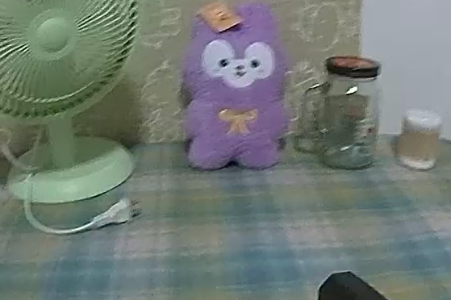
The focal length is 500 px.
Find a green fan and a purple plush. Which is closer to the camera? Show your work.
Green fan: at (43, 13), depth ~ 44.4 cm
Purple plush: at (236, 118), depth ~ 61.9 cm
Comparison: 44.4 < 61.9
Closer to the camera: green fan
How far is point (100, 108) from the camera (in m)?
0.713
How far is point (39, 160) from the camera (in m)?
0.640
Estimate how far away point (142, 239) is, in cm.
51.1
